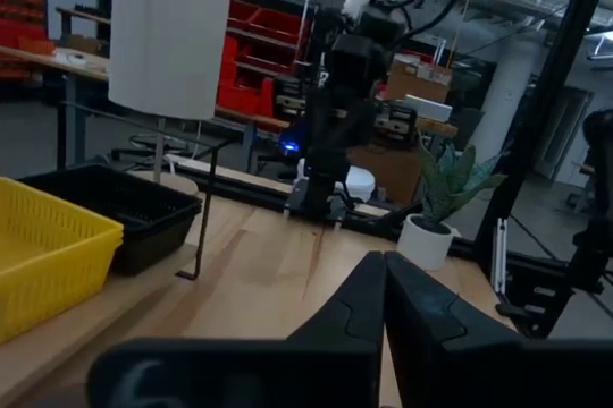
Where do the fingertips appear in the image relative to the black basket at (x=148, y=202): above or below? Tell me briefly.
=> The fingertips appear below the black basket at (x=148, y=202) in the image.
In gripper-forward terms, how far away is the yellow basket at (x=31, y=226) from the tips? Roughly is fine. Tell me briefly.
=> Close to 23cm.
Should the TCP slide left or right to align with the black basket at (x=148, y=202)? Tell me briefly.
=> Left, no doubt.
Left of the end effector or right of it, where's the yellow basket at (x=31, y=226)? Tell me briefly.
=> Going by the photo, left.
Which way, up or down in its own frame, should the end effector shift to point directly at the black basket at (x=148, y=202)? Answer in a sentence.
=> You'd move down.
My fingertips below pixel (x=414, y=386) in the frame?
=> No.
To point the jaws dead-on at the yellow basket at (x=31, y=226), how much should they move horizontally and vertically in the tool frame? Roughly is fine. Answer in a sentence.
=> Shift 32cm to the left and 8cm down.
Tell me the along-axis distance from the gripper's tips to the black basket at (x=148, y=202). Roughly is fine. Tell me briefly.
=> About 33cm, forward only.
